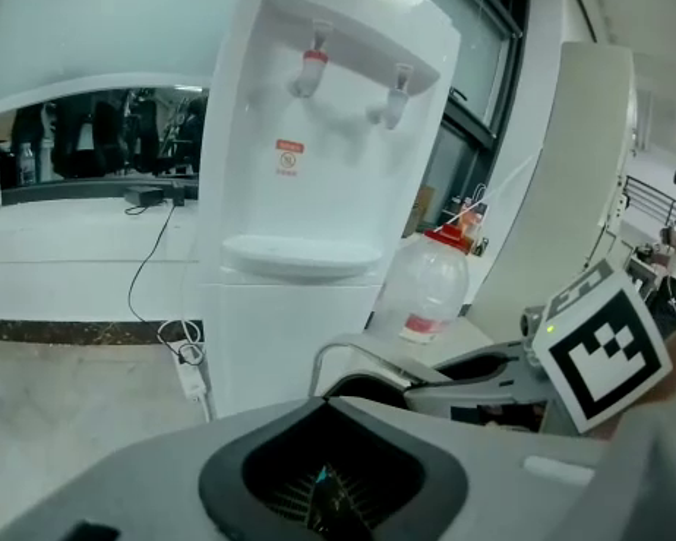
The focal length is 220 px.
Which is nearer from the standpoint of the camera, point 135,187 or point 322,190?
point 322,190

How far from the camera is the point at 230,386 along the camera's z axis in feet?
1.178

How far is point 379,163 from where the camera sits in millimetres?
310

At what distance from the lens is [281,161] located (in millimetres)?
259

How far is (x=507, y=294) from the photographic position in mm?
1092

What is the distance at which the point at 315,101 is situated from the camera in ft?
0.786

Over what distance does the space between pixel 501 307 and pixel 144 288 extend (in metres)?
1.606

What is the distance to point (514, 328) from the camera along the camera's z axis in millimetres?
1037

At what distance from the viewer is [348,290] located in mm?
367

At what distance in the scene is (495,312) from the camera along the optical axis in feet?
3.747

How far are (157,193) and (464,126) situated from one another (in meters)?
1.390

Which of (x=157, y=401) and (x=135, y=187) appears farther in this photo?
(x=135, y=187)

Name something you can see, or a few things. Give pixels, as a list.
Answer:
- container (372, 389)

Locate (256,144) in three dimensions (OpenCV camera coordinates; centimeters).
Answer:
(-9.4, -15.2, 23.7)

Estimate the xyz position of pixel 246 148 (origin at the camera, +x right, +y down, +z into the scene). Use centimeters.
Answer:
(-10.4, -14.5, 23.1)

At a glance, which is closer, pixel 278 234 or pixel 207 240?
pixel 207 240

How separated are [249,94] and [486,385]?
14.04 inches

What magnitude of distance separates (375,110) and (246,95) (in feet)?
0.548
